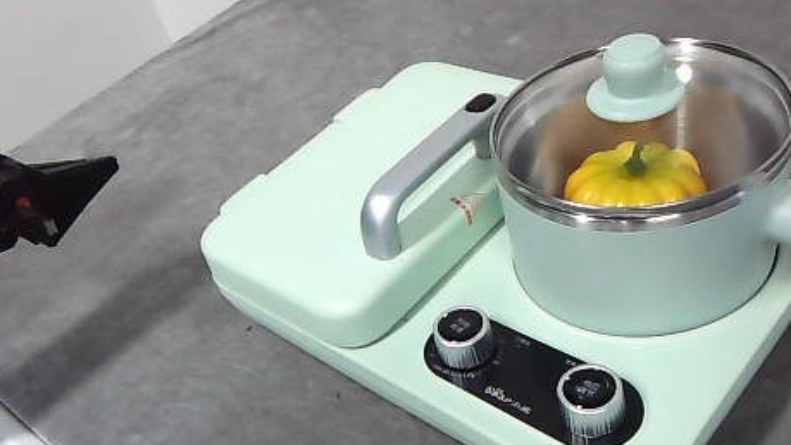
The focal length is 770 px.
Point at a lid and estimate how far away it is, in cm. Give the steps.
Pixel: (702, 99)
Edge pixels: (644, 35), (644, 223)
Size in pixels = 223 − 35 = 188 px
Actual size ≈ 9.8 cm
Depth = focal length × actual size ÷ size in pixels = 770 × 9.8 ÷ 188 = 40.1 cm
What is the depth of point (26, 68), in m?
1.476
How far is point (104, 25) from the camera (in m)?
1.543
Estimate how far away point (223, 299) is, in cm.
62.5
